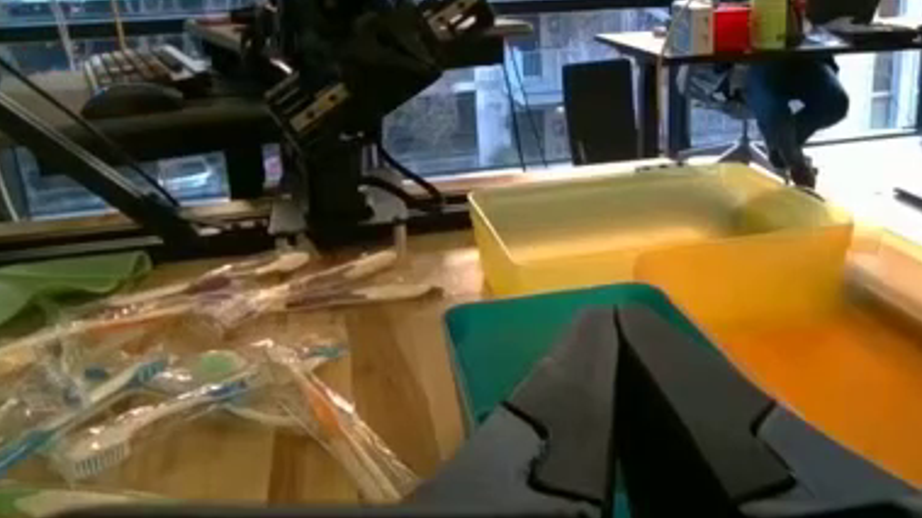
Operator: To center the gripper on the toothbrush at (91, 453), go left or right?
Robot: Left
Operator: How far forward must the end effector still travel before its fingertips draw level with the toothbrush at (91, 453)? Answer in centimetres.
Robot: 22.7 cm
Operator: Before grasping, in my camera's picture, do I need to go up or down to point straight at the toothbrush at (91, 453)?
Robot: Down
